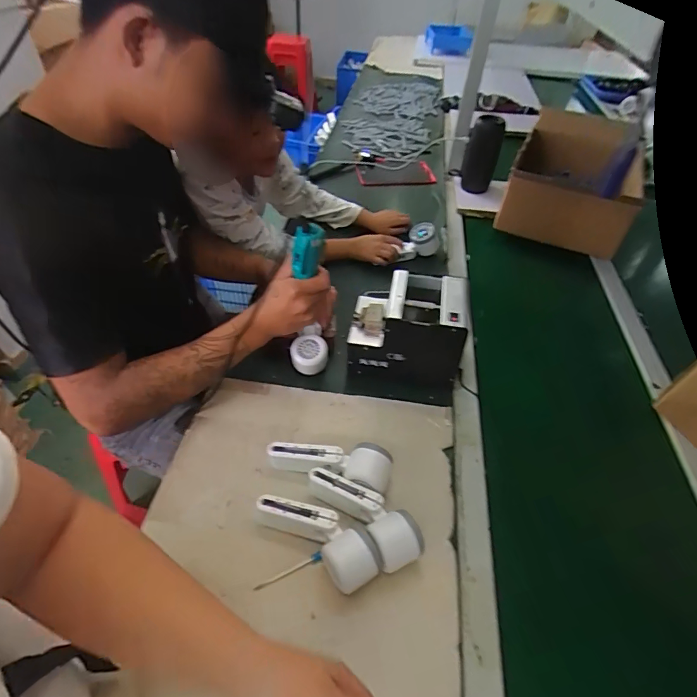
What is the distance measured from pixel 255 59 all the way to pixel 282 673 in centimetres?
77.1

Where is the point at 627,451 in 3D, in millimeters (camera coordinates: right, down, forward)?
(456, 169, 702)

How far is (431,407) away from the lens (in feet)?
2.28

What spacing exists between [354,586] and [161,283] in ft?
1.76

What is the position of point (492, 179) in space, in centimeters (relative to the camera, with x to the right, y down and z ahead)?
(39.8, -46.7, 118.8)

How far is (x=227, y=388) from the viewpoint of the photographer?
2.369 feet

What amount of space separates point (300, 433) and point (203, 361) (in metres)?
0.18

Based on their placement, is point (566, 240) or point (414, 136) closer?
point (566, 240)

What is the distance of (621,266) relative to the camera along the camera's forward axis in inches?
42.77

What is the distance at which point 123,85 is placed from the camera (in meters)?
0.52

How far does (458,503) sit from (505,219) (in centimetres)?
71.9

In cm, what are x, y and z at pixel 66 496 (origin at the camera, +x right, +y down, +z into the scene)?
(-20.7, 10.9, 31.6)

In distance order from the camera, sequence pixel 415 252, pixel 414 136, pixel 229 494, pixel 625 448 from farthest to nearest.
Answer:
pixel 414 136 → pixel 415 252 → pixel 625 448 → pixel 229 494

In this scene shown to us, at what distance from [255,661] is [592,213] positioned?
3.253 ft

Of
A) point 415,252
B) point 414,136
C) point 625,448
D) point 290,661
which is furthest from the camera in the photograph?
point 414,136

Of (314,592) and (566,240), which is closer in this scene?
(314,592)

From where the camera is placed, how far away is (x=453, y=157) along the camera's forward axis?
1.20 m

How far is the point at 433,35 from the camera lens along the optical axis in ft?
7.01

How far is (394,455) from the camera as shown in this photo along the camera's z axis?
2.057ft

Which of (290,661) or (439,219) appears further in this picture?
(439,219)

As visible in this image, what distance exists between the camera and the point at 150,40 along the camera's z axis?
479 millimetres

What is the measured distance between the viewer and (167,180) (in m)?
0.67

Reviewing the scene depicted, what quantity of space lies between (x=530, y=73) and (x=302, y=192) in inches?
71.40
